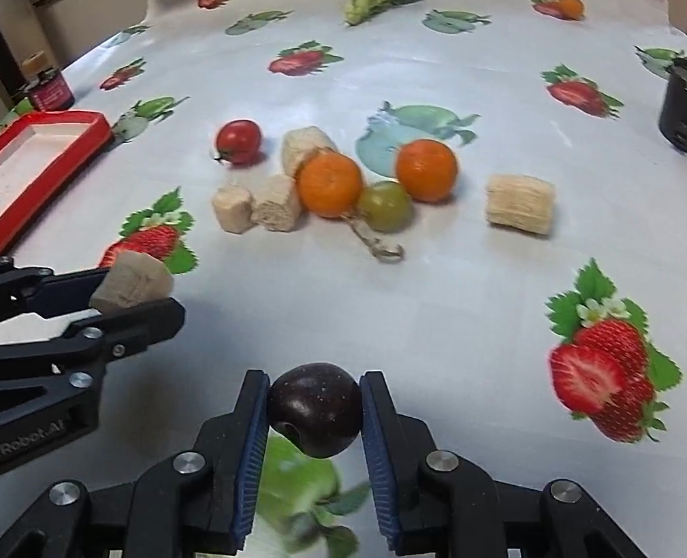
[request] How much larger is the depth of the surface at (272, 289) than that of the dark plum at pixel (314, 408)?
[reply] 0.102 meters
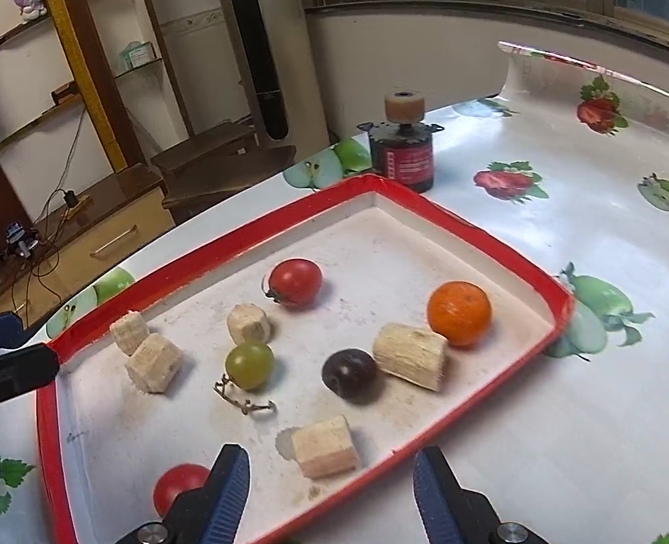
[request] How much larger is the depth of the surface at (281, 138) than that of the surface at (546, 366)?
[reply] 1.741 meters
